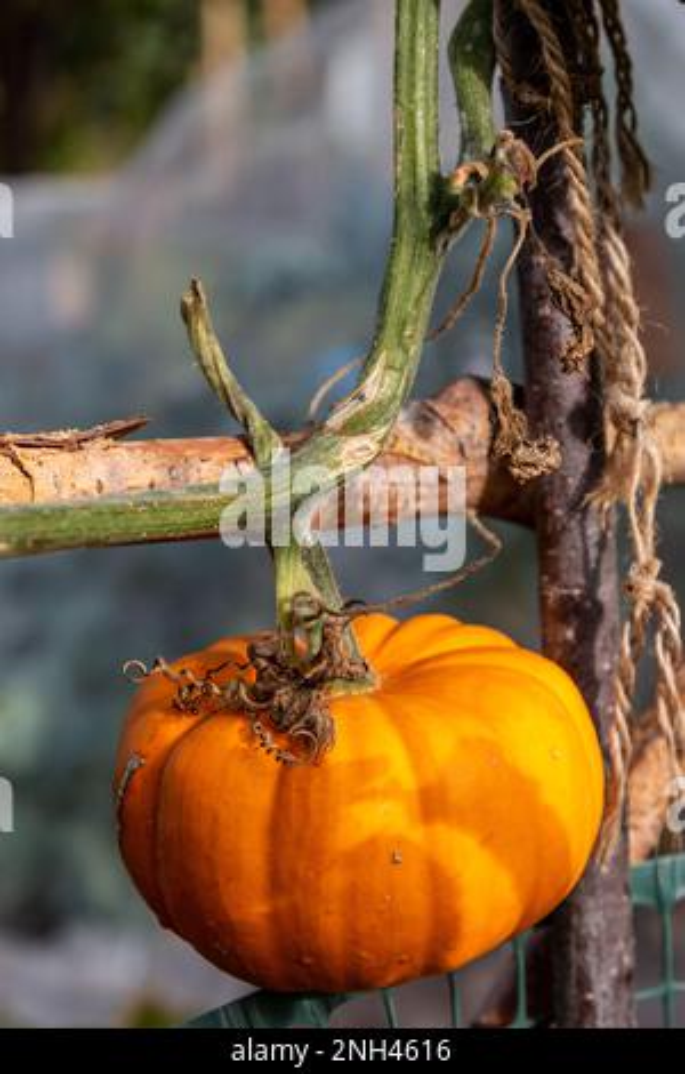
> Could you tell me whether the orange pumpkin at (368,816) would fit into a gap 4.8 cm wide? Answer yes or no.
no
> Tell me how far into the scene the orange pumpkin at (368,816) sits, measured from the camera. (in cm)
48.7 cm
